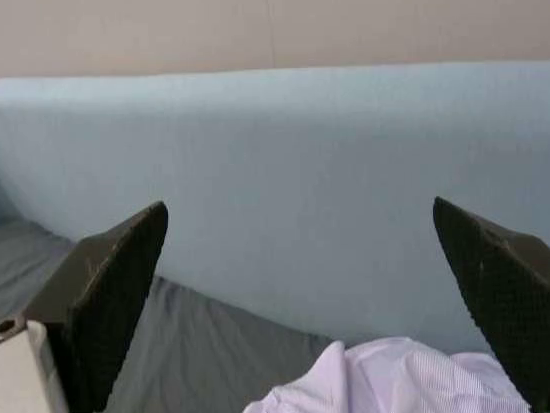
Comparing pixel (226, 310) and pixel (510, 203), the smaller distance from the camera belongs to pixel (510, 203).
The camera is separated from pixel (496, 138) by 40 centimetres.
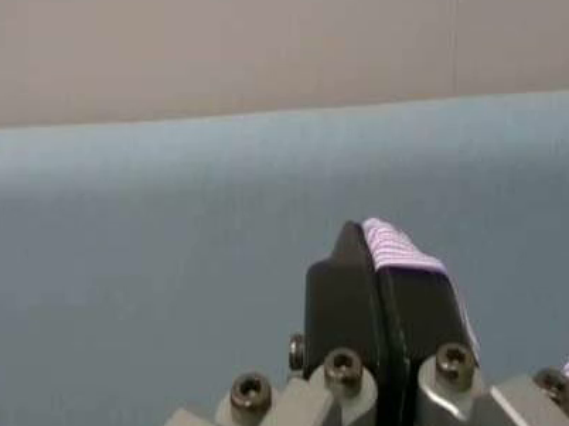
Comparing pixel (518, 19) and pixel (558, 186), the smaller distance from the camera belongs to pixel (558, 186).
The camera is separated from pixel (354, 200) by 49 centimetres.
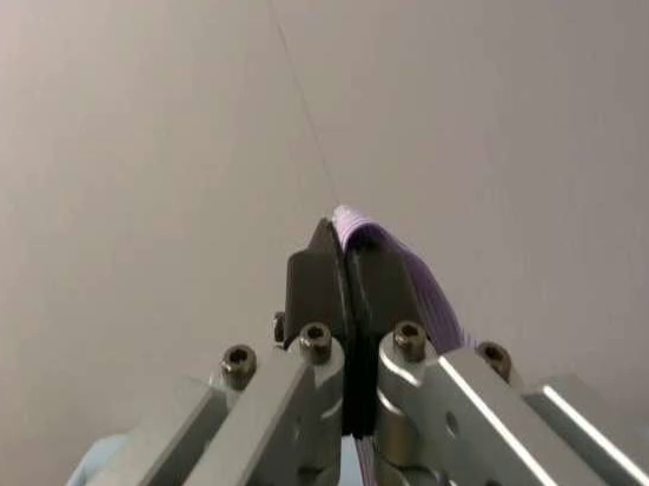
Comparing pixel (631, 99) and pixel (434, 165), the smaller distance from the camera belongs to pixel (631, 99).
The camera is separated from pixel (590, 219) by 46 centimetres.
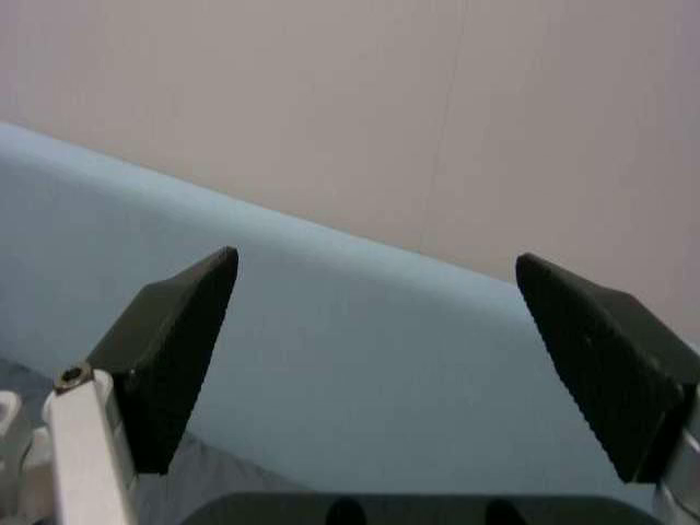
Comparing pixel (422, 95) and pixel (316, 324), the smaller distance from the camera belongs to pixel (316, 324).
The camera is separated from pixel (317, 203) by 79 centimetres.
